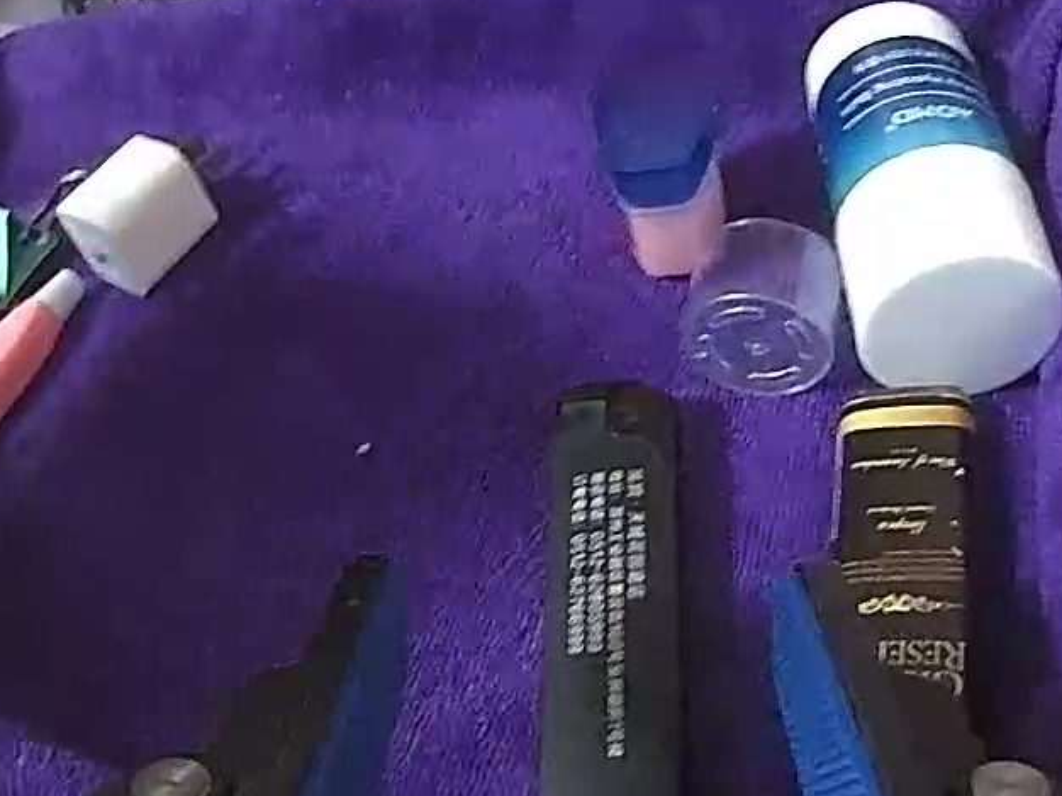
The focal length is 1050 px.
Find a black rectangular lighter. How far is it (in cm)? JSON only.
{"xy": [611, 611], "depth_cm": 15.1}
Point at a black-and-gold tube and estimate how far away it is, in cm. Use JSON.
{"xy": [899, 525], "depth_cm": 14.9}
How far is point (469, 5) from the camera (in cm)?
24.8
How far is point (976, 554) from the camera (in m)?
0.145
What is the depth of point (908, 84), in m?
0.179
